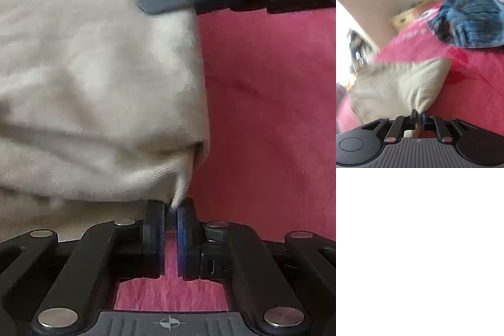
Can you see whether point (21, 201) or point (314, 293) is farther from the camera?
Point (21, 201)
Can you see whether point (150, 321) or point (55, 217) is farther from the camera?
Point (55, 217)
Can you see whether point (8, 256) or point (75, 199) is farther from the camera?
Point (75, 199)
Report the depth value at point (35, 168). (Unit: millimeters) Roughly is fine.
129 mm
